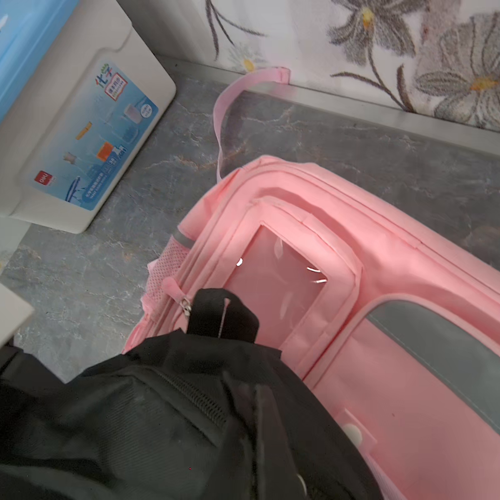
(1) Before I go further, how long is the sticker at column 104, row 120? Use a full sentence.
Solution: The length of the sticker at column 104, row 120 is about 18.1 cm.
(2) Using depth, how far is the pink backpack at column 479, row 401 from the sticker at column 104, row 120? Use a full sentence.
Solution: As the crow flies, the pink backpack at column 479, row 401 to the sticker at column 104, row 120 is 46.3 cm.
